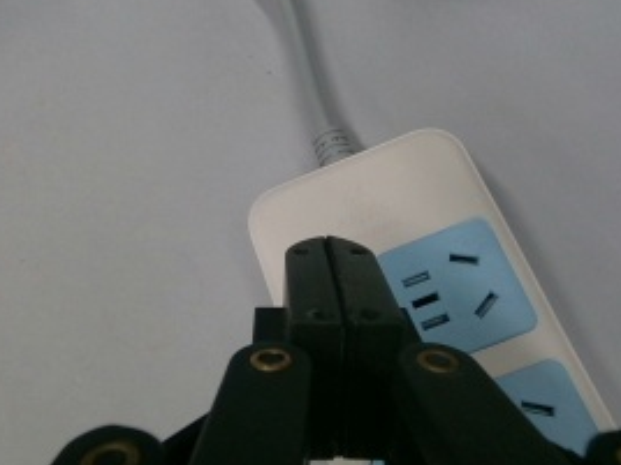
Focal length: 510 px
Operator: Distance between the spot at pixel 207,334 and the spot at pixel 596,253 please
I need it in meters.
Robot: About 0.131 m apart.
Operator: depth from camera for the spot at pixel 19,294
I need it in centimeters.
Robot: 19.1 cm or so.
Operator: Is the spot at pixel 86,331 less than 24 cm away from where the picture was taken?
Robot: yes
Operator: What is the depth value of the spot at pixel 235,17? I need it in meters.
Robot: Approximately 0.216 m.
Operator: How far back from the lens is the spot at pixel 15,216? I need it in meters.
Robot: Looks like 0.202 m.
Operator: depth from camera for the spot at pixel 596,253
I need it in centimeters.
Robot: The depth is 16.7 cm.
